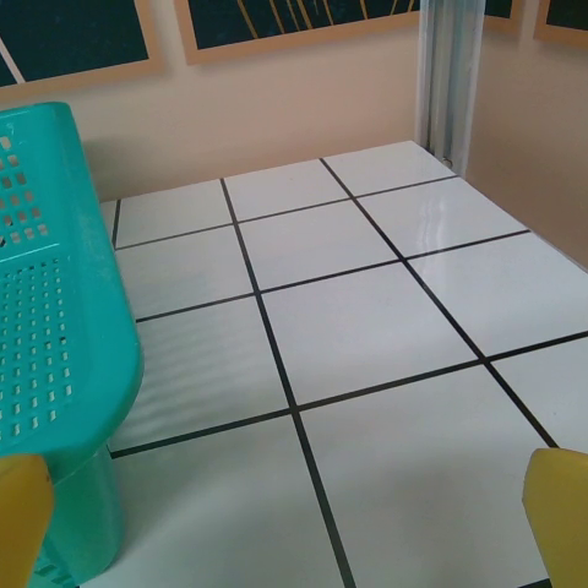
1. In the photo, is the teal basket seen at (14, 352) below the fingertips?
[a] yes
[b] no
[b] no
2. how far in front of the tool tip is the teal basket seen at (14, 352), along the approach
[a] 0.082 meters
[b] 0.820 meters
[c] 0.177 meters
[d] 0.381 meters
[c] 0.177 meters
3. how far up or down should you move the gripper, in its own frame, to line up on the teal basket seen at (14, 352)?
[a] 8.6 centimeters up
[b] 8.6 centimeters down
[b] 8.6 centimeters down
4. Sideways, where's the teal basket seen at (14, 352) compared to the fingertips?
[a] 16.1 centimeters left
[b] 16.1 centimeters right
[a] 16.1 centimeters left
